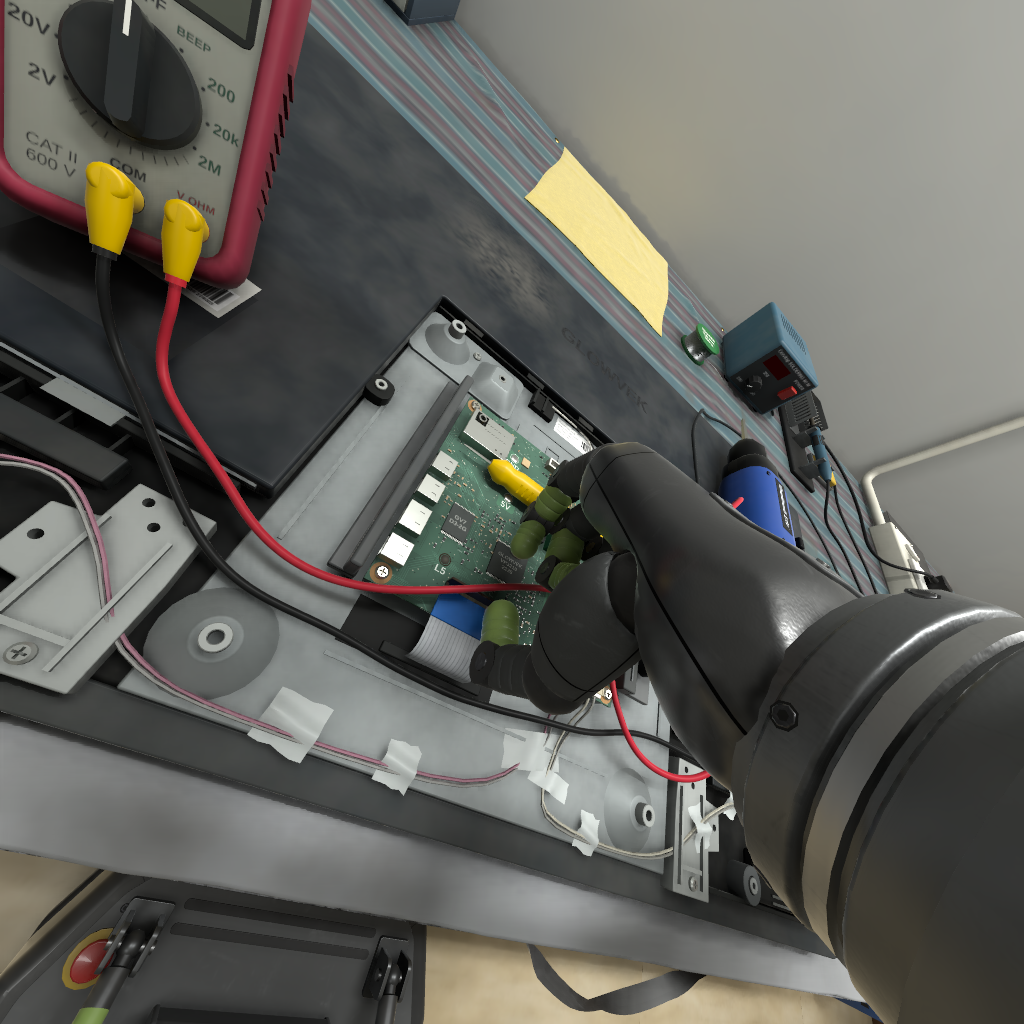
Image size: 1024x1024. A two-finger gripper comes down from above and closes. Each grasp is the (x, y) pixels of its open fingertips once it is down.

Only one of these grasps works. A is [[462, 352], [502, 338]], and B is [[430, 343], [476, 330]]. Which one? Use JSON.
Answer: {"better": "B", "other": "slips"}

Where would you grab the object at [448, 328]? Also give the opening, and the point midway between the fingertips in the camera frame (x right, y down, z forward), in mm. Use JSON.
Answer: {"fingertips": [[434, 352], [469, 319]], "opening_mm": 52, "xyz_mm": [-40, -119, 256]}

